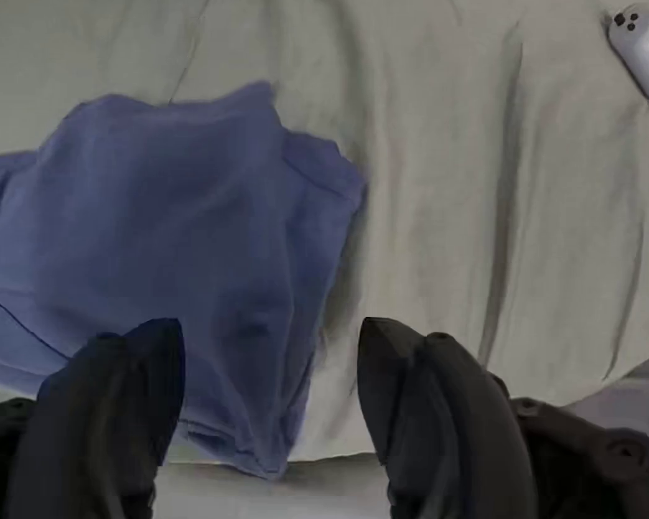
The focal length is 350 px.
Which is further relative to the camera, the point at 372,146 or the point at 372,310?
the point at 372,146

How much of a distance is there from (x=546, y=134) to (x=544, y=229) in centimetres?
7.0

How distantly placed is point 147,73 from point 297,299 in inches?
7.66

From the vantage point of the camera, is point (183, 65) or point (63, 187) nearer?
point (63, 187)

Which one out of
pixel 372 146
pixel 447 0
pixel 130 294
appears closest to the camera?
pixel 130 294

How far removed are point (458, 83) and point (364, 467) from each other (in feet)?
0.769

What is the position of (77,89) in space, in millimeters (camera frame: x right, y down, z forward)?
(-194, -126, 207)

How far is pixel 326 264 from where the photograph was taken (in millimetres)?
184

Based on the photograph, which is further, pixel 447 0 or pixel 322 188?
pixel 447 0

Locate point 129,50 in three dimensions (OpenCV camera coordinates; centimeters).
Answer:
(-15.5, -16.4, 21.7)

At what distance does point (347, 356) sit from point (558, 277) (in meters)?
0.127

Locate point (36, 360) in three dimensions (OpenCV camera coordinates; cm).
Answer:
(-17.0, 7.4, 16.6)

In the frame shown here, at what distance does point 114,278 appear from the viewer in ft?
0.564

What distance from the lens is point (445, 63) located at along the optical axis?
21.6cm

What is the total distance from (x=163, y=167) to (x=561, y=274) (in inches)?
9.36

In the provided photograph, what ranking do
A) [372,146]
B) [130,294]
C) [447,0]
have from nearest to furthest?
[130,294], [372,146], [447,0]

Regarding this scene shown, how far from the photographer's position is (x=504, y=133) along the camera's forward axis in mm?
202

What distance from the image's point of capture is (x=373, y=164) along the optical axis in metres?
0.193

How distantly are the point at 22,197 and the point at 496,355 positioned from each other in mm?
304

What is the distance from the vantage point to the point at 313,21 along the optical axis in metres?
0.223

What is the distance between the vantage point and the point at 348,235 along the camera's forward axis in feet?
0.609

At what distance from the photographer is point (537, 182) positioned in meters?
0.194

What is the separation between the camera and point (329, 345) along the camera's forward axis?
0.172 m
